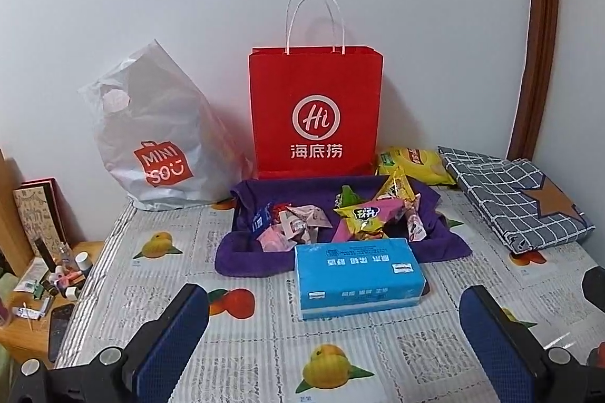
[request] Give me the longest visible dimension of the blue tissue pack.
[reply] 153 mm.
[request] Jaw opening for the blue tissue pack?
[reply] 92 mm.
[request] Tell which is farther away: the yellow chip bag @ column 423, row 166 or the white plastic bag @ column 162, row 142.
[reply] The yellow chip bag.
